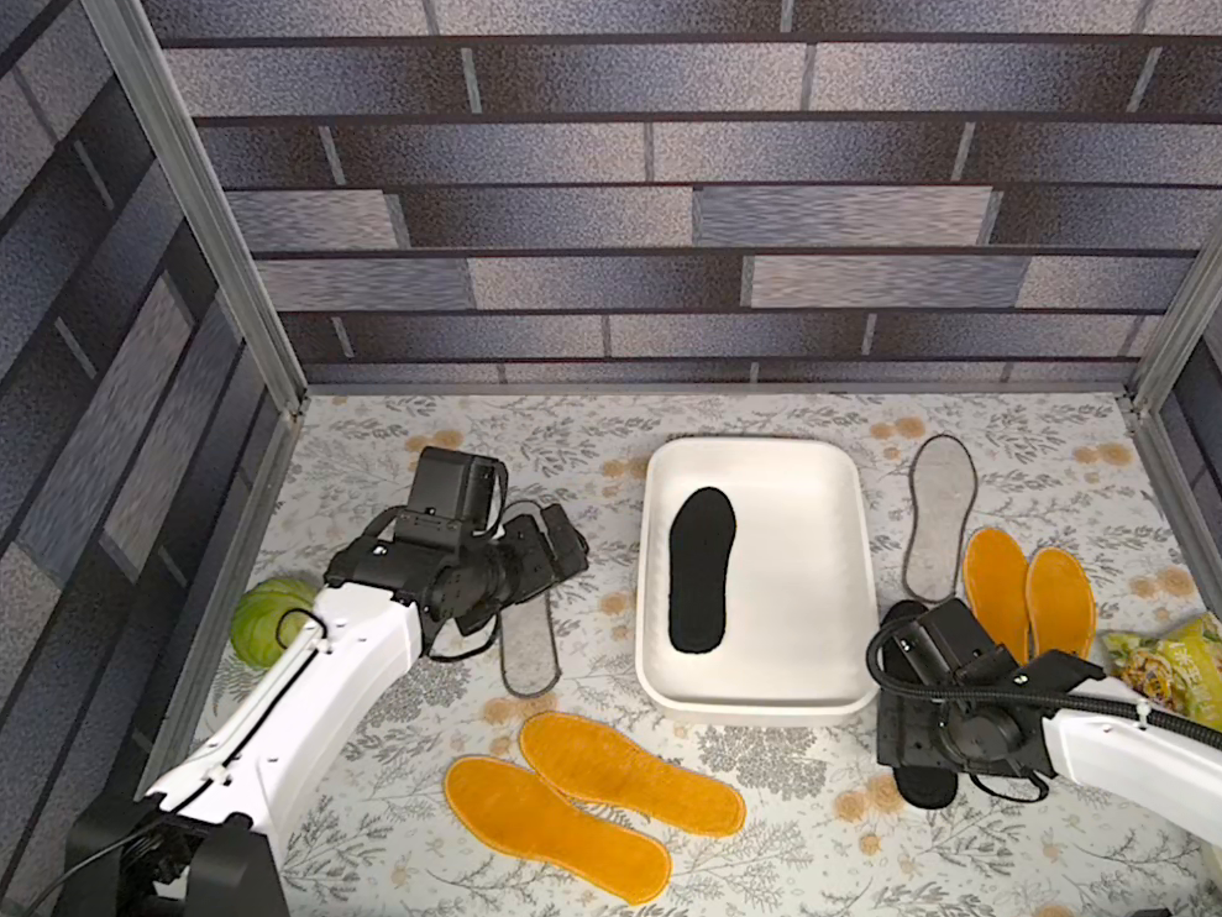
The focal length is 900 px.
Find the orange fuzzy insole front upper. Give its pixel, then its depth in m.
(578, 759), 0.901 m
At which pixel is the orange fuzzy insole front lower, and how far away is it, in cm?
(502, 806), 87.2 cm
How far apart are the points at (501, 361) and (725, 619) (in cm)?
50.1
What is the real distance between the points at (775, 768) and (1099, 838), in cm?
31.4
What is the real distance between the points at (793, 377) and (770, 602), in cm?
38.8
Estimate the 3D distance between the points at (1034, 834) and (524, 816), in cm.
49.2
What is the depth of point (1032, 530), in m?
1.092
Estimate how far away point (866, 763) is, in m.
0.905
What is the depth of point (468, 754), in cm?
91.0
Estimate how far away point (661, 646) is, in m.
0.987
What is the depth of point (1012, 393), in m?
1.243
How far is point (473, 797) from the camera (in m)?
0.879
